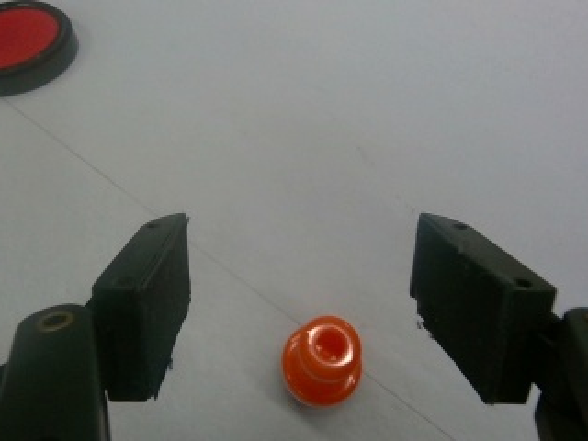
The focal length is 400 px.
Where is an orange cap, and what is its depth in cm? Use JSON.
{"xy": [322, 353], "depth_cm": 12.7}
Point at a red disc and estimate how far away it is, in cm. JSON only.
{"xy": [15, 32], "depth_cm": 22.5}
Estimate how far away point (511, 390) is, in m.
0.07
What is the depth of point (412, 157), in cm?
18.9
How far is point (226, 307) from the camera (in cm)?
15.4
